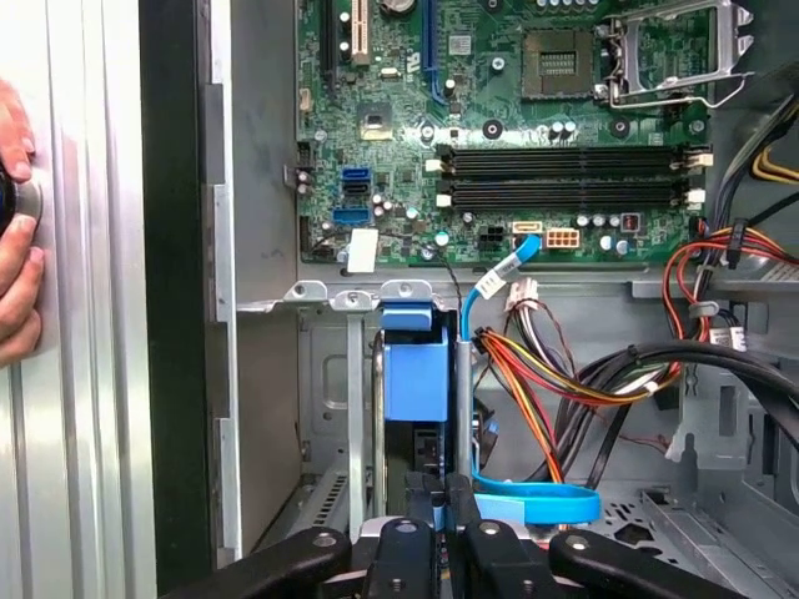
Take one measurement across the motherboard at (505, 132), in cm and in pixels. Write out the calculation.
Actual size: about 24.7 cm
Edges: (297, 131), (707, 133)
Apparent size = sqrt((707 - 297)^2 + (133 - 131)^2) = 410 px
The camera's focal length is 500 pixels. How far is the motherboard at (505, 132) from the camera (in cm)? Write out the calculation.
Distance = focal length * actual size / apparent size = 500 * 24.7 / 410 = 30.1 cm
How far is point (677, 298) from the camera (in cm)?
29.6
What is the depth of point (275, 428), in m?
0.274
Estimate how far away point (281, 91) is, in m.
0.287
